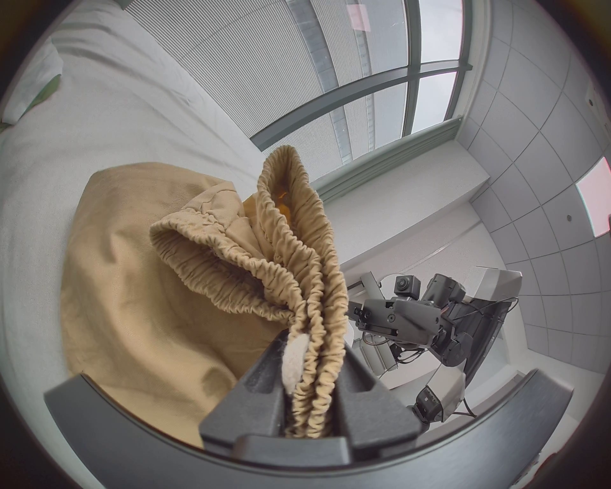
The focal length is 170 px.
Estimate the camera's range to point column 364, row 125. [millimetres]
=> 1302 millimetres.
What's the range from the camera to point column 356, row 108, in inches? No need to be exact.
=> 44 inches.
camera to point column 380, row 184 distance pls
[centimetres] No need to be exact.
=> 187 centimetres.
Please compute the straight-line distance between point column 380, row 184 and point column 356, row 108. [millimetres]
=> 989 millimetres.
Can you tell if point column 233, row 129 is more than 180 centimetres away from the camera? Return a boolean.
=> False
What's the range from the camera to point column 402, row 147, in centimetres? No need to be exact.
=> 155 centimetres.
